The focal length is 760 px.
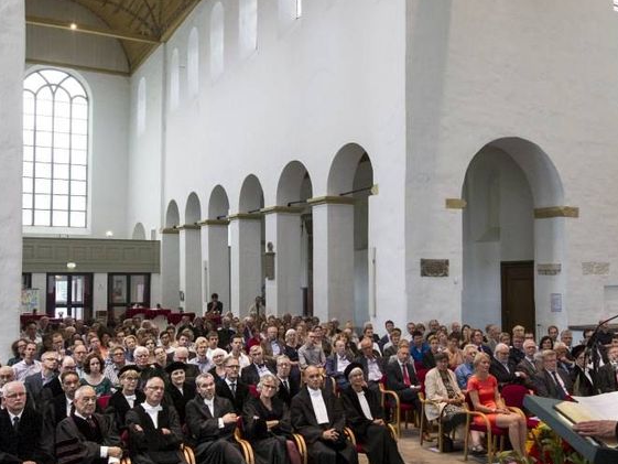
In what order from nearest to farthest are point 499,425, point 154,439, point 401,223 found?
point 154,439 → point 499,425 → point 401,223

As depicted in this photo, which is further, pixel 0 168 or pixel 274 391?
pixel 0 168

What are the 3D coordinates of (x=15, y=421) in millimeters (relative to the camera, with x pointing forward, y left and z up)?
(5815, 2171, -1408)

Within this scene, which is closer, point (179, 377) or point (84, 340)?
point (179, 377)

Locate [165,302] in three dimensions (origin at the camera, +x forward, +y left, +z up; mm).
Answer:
(26326, 4867, -2405)

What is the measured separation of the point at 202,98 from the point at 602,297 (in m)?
13.7

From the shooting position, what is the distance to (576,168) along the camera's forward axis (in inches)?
598

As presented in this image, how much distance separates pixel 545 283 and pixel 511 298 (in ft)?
7.45

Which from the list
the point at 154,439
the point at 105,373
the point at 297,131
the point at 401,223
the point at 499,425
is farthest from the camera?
the point at 297,131

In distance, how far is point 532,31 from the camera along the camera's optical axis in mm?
14744

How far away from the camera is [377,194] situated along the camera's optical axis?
14.2 m

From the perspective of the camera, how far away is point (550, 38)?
1498 centimetres

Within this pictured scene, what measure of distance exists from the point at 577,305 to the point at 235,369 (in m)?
9.85

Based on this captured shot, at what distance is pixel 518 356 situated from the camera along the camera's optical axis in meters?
10.2

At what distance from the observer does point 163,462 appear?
6.12 meters

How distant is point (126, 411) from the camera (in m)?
6.43

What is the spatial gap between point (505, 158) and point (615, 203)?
3014mm

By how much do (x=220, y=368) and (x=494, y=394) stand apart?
2.94 m

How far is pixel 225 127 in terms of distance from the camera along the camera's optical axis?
2171cm

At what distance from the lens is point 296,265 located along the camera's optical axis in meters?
18.4

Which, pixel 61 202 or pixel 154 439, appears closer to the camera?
pixel 154 439

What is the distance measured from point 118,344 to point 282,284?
329 inches

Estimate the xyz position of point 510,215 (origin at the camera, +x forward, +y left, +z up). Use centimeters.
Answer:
(1776, -481, 39)
